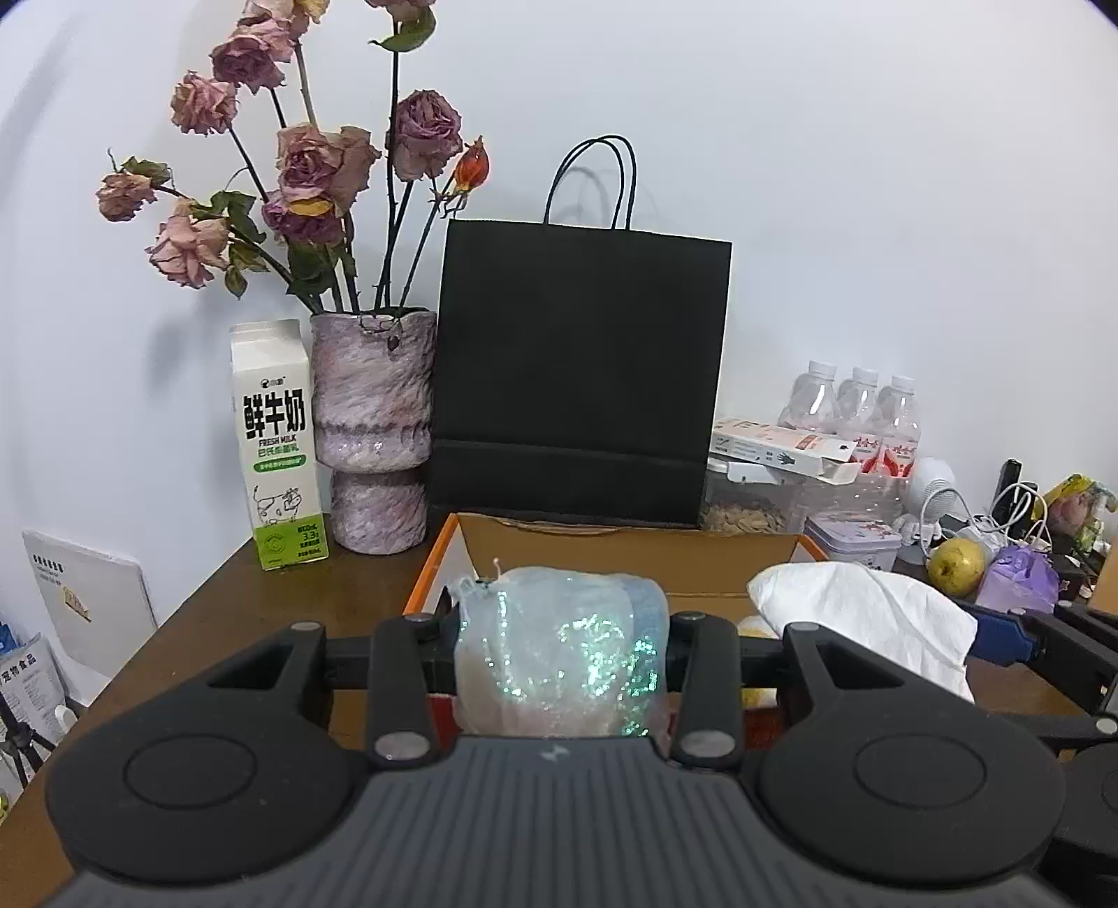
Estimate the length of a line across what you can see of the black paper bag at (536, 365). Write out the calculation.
True size: about 24.9 cm
Endpoints: (436, 357), (717, 380)
Apparent size = sqrt((717 - 436)^2 + (380 - 357)^2) = 282 px
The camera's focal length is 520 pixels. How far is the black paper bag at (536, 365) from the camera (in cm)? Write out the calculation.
Distance from the camera = focal length * true size / apparent size = 520 * 24.9 / 282 = 45.9 cm
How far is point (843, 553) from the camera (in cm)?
46.8
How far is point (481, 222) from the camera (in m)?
0.418
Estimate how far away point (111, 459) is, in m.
0.596
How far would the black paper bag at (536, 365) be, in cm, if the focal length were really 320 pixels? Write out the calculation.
Distance from the camera = focal length * true size / apparent size = 320 * 24.9 / 282 = 28.3 cm
